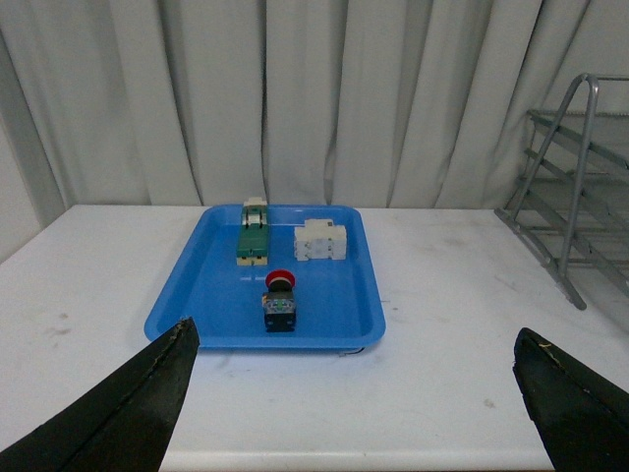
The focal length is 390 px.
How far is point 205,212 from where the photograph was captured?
65.6 centimetres

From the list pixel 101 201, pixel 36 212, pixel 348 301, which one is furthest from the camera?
pixel 101 201

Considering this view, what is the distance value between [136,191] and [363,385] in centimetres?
55.4

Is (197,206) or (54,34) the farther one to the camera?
(197,206)

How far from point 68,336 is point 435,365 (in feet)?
1.378

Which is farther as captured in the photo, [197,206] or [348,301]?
[197,206]

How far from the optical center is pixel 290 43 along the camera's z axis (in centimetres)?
58.2

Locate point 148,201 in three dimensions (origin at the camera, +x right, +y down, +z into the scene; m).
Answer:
(-0.311, -0.077, 0.735)

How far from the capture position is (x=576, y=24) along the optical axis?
0.564m

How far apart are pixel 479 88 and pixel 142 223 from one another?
0.603m

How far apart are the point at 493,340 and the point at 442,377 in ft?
0.303

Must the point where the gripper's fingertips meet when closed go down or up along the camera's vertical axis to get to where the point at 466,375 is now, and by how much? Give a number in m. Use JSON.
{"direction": "down", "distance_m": 0.120}

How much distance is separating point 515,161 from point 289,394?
56.0 centimetres

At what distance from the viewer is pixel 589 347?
451mm

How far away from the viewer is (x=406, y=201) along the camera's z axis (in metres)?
0.740

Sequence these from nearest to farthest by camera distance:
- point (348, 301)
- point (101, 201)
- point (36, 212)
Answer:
point (348, 301), point (36, 212), point (101, 201)

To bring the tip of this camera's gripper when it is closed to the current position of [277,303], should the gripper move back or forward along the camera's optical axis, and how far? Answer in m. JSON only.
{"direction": "forward", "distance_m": 0.359}

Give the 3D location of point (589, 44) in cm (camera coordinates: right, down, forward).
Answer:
(40.8, -29.2, 57.7)

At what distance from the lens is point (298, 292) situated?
0.528m

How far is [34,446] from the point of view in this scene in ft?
0.197

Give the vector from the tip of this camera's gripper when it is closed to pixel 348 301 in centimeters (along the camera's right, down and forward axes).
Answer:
(3.6, 5.6, 41.2)

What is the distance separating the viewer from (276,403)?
0.382m

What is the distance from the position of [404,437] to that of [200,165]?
0.536m

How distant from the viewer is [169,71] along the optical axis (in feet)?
2.000

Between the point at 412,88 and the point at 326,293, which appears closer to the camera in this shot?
the point at 326,293

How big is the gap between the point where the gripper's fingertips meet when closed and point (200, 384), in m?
0.345

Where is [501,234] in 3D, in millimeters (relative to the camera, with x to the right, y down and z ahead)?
(322, -13, 671)
